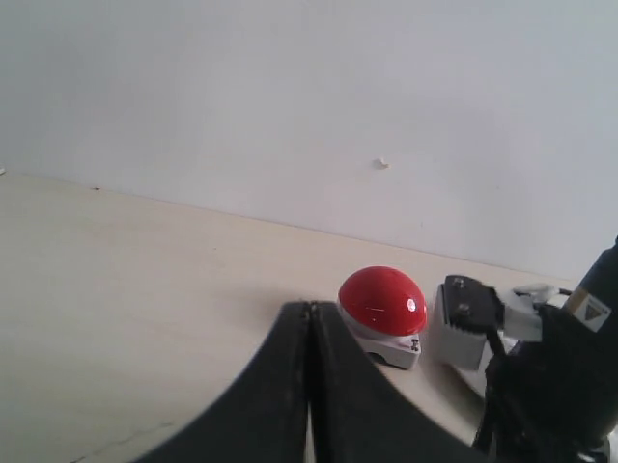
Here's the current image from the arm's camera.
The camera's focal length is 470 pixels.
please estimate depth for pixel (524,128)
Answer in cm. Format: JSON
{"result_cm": 60.1}

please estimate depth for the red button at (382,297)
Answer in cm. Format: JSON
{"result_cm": 44.6}

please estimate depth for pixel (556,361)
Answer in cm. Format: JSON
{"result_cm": 22.8}

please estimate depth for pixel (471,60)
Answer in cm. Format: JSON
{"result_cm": 56.0}

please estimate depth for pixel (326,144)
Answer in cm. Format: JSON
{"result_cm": 61.5}

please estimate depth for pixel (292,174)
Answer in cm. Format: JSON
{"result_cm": 63.7}

